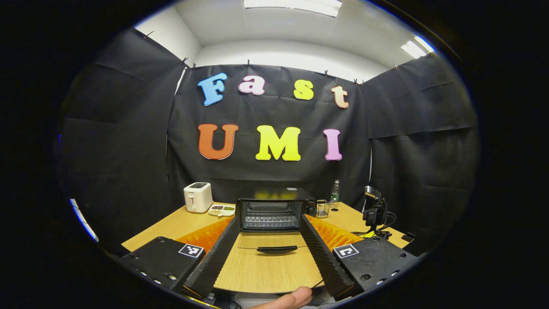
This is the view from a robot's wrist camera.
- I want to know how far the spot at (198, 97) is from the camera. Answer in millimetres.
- 967 millimeters
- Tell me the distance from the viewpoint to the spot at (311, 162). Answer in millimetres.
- 1062 millimeters
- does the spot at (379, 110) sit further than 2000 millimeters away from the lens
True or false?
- false
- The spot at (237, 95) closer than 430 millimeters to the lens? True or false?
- false
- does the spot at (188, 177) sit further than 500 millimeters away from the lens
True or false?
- true
